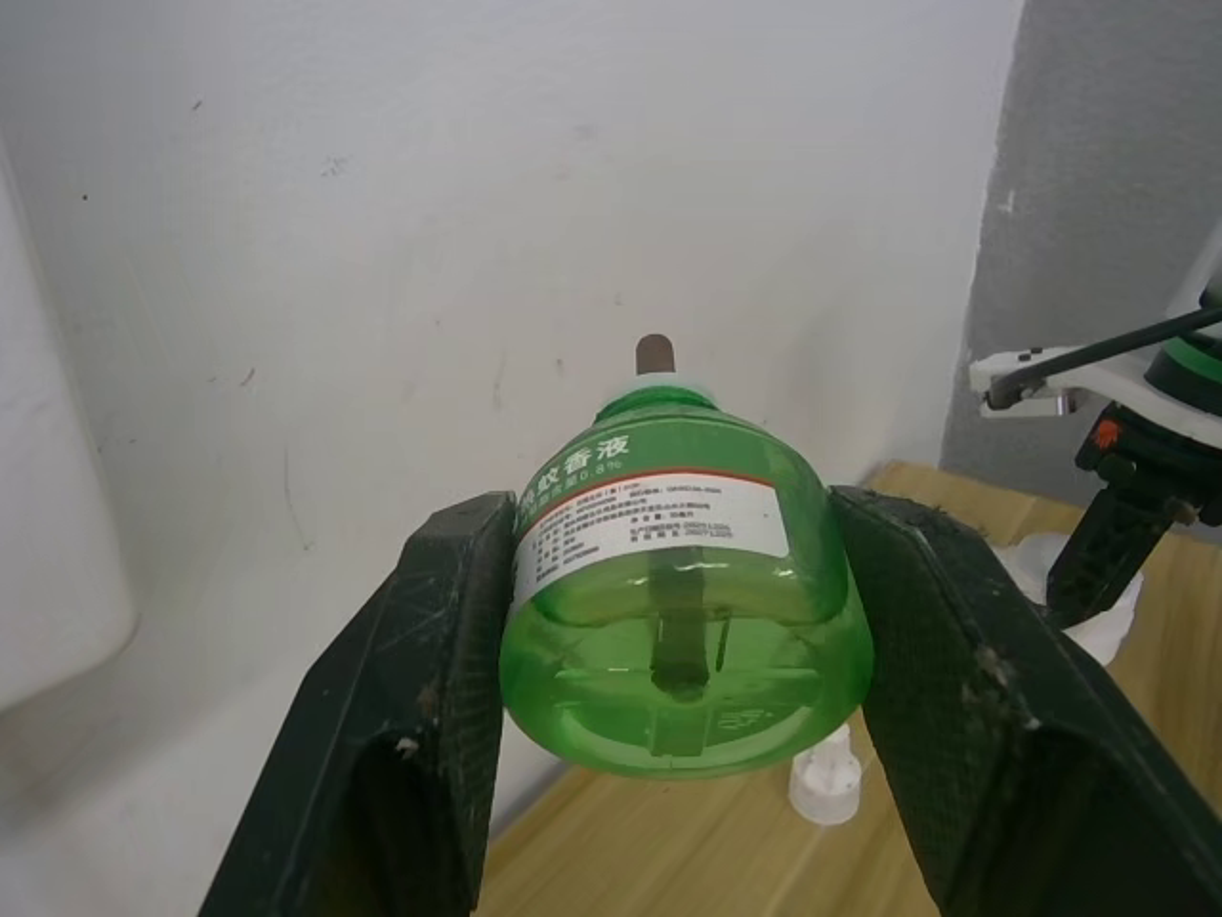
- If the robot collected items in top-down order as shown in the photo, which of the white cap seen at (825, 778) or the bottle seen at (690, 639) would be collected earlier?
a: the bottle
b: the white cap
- a: the bottle
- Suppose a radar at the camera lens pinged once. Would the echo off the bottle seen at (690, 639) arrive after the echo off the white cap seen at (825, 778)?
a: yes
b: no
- b: no
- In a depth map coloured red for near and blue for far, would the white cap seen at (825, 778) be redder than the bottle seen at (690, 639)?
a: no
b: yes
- a: no
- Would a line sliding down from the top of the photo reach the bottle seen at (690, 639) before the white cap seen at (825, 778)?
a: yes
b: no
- a: yes
